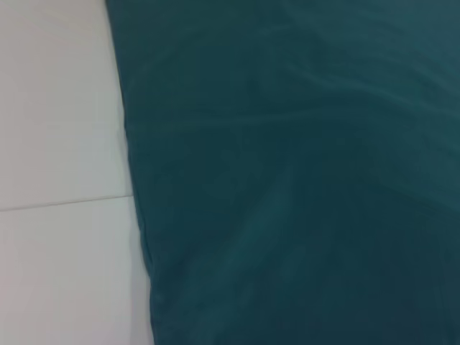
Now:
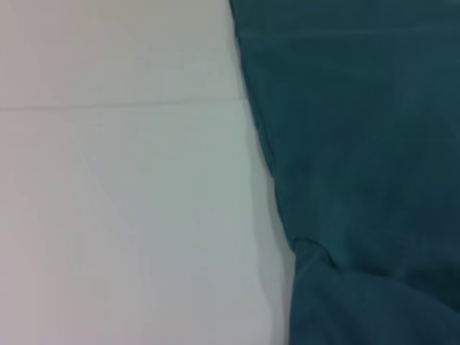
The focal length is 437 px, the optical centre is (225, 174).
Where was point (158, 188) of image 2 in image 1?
[43, 302]
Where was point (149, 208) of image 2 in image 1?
[32, 325]
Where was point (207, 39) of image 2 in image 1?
[101, 132]
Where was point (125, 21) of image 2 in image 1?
[19, 116]
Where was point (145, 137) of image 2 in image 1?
[32, 245]
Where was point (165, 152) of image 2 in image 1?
[52, 261]
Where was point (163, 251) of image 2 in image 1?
out of view
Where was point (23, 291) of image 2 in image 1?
out of view
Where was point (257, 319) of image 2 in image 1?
out of view
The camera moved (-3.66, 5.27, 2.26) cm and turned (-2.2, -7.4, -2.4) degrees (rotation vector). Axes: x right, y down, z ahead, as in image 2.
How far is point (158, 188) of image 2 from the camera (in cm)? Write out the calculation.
In image 1: (43, 302)
Lens distortion: small
With the camera's turn undone = (43, 302) rotated by (2.2, 7.4, 2.4) degrees = (103, 273)
Disparity in y = 273 - 188 = 85 px
Pixels from centre = 273 - 174 = 99 px
Depth = (focal length * move down - pixels from centre * move ahead) / disparity = (437 * 5.27 - 99 * 2.26) / 85 = (2302.99 - 223.74) / 85 = 2079.25 / 85 = 24.5 cm
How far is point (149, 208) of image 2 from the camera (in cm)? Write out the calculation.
In image 1: (32, 325)
Lens distortion: small
With the camera's turn undone = (32, 325) rotated by (2.2, 7.4, 2.4) degrees = (93, 293)
Disparity in y = 293 - 208 = 85 px
Pixels from centre = 293 - 174 = 119 px
Depth = (focal length * move down - pixels from centre * move ahead) / disparity = (437 * 5.27 - 119 * 2.26) / 85 = (2302.99 - 268.94) / 85 = 2034.05 / 85 = 23.9 cm
